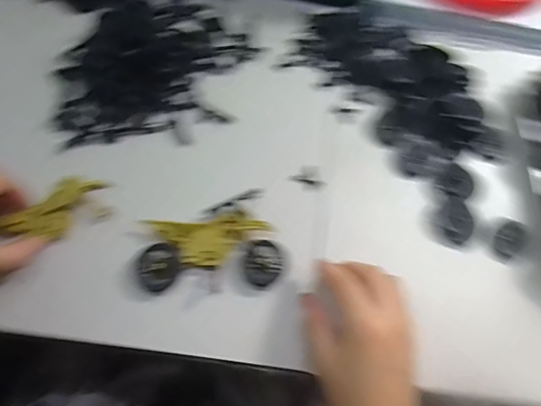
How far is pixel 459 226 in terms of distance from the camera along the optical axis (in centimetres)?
37.3

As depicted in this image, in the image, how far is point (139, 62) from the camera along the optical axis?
0.402 metres

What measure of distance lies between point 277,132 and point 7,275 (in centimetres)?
26.0

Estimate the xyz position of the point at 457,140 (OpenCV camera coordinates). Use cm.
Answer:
(19.1, -6.4, 41.5)

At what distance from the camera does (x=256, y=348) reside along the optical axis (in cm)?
32.7

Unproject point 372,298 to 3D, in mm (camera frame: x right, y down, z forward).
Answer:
(73, 68, 295)

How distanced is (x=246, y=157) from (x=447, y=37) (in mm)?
285

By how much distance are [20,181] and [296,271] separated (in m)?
0.232

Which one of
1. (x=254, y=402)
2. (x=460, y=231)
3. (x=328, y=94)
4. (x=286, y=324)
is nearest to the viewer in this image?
(x=286, y=324)

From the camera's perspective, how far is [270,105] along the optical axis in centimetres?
42.8

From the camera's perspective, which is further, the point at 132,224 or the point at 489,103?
the point at 489,103

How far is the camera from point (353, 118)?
1.393 feet

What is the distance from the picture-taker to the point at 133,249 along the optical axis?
344 millimetres

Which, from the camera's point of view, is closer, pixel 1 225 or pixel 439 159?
pixel 1 225

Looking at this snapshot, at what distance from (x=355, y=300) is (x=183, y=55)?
0.296 m

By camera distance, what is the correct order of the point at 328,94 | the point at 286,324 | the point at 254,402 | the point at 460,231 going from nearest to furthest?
the point at 286,324 < the point at 460,231 < the point at 328,94 < the point at 254,402

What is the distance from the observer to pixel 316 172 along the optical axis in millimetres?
388

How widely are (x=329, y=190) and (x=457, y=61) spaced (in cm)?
21.2

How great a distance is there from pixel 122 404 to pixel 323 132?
35.4cm

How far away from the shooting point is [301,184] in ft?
1.280

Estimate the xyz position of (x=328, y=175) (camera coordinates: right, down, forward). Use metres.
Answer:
(0.056, -0.026, 0.396)

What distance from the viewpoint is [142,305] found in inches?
13.14
